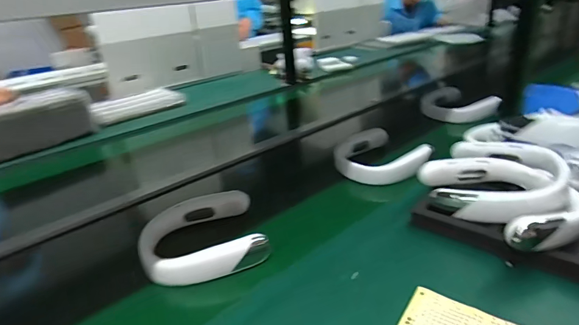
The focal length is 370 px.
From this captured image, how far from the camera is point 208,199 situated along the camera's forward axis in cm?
71.8

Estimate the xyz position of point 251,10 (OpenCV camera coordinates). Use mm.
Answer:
(-230, -922, 2244)

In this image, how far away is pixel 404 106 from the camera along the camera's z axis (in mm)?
1356

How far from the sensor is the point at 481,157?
0.729 m

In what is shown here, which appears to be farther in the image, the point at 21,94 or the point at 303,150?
the point at 303,150

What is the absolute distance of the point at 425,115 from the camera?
1211 mm

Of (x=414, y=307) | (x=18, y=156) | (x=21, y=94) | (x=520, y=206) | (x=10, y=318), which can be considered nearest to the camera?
(x=414, y=307)

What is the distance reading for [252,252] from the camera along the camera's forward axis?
1.953 feet

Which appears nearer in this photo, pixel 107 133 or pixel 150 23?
pixel 107 133

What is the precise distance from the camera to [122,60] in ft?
5.030

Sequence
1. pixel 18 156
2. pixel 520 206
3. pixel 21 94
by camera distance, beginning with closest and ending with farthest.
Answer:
pixel 520 206
pixel 18 156
pixel 21 94

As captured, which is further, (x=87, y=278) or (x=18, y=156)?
(x=87, y=278)

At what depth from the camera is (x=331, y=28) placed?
84.01 inches

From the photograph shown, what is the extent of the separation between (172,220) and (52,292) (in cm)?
131.8

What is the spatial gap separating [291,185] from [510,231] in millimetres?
1453

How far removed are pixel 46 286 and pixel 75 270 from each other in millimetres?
125

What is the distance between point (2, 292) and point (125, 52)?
1103 millimetres

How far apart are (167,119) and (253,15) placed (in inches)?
44.15

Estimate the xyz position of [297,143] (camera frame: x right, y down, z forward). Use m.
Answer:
(0.039, -0.095, 1.902)

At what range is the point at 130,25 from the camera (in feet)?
5.060

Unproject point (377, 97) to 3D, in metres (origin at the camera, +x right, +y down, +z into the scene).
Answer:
(0.639, -0.475, 2.697)

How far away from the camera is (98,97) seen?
1.521 metres

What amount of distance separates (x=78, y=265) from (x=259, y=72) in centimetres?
119.5
